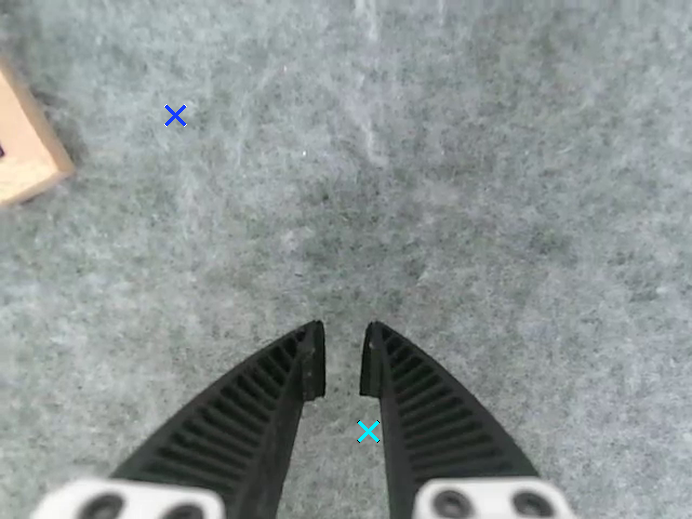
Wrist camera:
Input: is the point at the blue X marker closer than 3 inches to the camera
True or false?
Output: False
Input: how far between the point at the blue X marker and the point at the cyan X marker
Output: Approximately 4.1 inches
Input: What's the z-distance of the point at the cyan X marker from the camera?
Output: Approximately 5.7 inches
